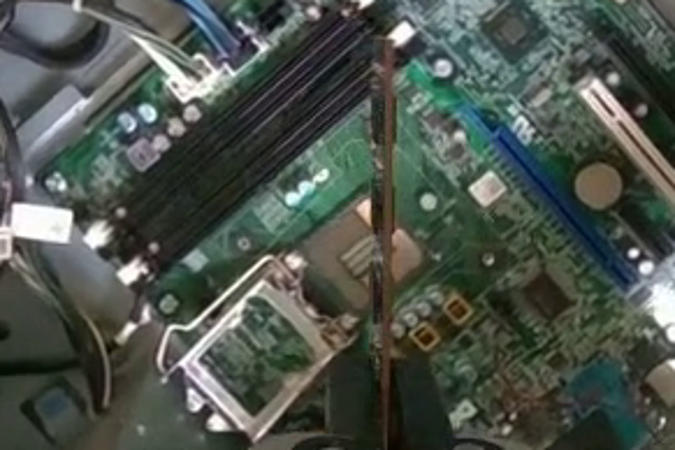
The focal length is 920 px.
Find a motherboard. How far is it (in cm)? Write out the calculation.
Pixel: (583, 186)
Edge pixels: (218, 419), (661, 19)
Size in pixels = sqrt((661 - 218)**2 + (419 - 19)**2) = 597 px
True size ~ 24.9 cm
Distance from the camera = focal length * true size / size in pixels = 920 * 24.9 / 597 = 38.4 cm
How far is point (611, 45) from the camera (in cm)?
37.1
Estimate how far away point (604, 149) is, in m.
0.389
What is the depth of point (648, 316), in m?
0.400
